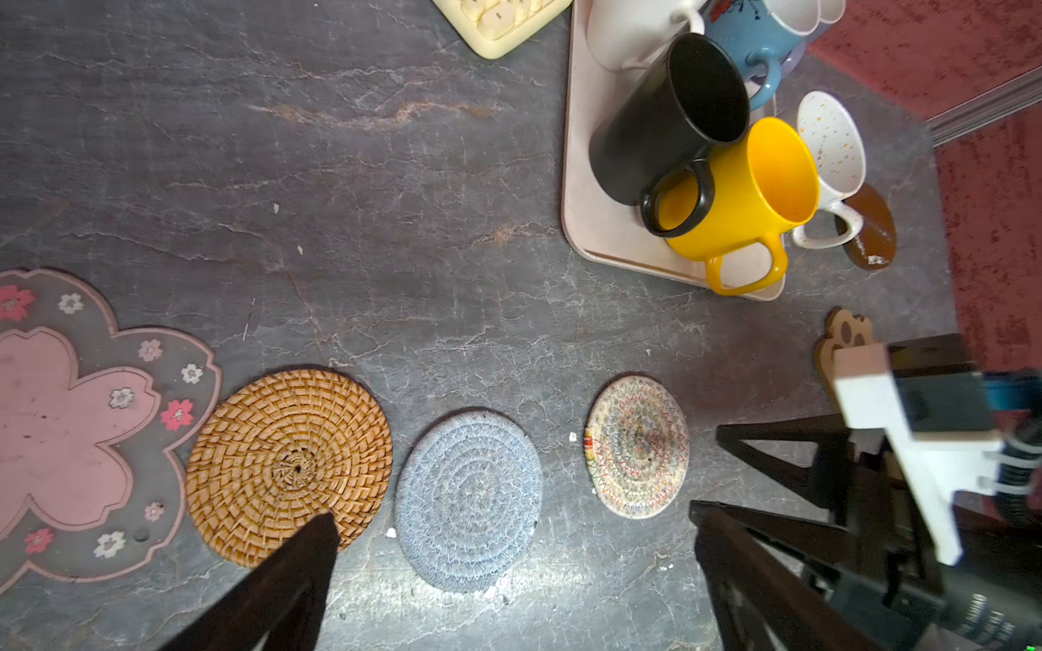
The tray near x=605, y=234 and the black mug near x=678, y=125 are 9.9 cm apart.
The pink flower coaster near x=106, y=396 lies at a distance from the grey crocheted coaster near x=468, y=496 of about 20.9 cm.
The real width of the grey crocheted coaster near x=468, y=496 is roughly 10.2 cm.
